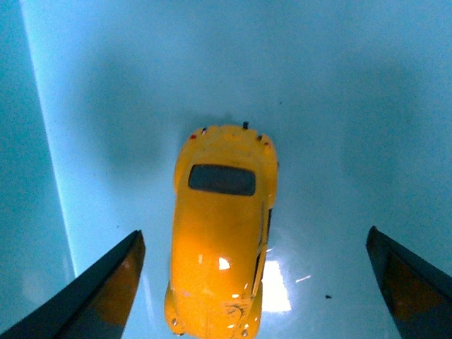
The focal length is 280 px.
What is the vertical displacement of the yellow beetle toy @ [222, 226] from the gripper axis in the end effector's frame? In inches, please. Format: JSON Count down as positive.
Answer:
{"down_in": -0.2}
how much do we shift the wrist sideways to center the fingers on the yellow beetle toy @ [222, 226]
In inches, please. Format: JSON Count right as positive.
Answer:
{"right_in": -0.4}
